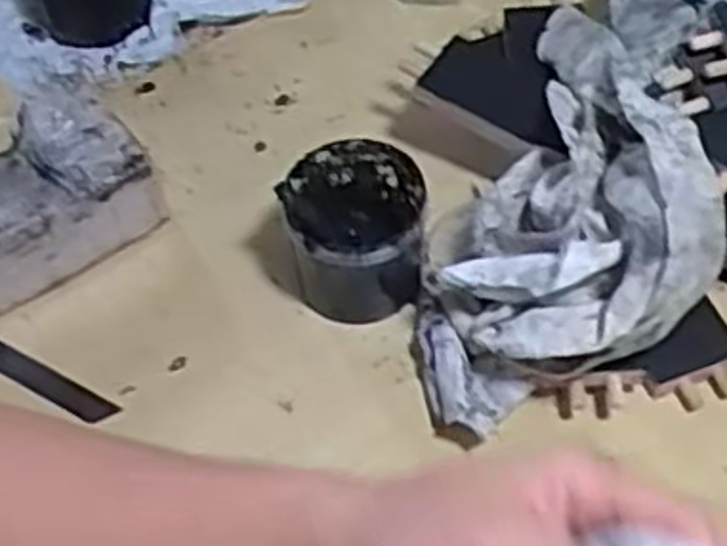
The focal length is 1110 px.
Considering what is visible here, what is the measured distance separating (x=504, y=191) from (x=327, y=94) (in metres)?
0.17

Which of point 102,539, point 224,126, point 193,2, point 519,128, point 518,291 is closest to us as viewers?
point 102,539

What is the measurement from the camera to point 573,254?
21.34 inches

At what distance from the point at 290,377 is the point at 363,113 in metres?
0.20

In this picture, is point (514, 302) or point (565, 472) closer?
point (565, 472)

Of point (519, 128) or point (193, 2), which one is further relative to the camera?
point (193, 2)

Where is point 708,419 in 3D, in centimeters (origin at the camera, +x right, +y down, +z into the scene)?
(18.6, 7.9, 60.0)

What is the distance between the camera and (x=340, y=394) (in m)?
0.61

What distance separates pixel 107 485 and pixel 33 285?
293 mm

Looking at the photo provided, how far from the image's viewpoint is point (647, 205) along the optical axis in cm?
53.4

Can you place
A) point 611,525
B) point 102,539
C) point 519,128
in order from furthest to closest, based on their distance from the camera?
point 519,128 > point 102,539 > point 611,525

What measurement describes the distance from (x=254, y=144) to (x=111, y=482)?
0.37 m

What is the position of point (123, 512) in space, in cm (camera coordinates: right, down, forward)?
(-8.1, 8.1, 37.5)

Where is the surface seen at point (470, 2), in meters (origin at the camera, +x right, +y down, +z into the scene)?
(0.074, -0.187, 0.766)

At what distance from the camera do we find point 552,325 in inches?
21.81

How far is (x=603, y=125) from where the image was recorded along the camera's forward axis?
623 millimetres

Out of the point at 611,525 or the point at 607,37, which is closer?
the point at 611,525

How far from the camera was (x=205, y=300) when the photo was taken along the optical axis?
657mm

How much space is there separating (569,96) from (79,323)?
31.7 cm

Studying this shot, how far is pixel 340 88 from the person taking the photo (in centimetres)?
73.4

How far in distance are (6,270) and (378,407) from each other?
0.22m

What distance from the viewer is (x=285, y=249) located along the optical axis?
2.160 ft

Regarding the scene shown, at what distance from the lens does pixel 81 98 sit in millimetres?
650
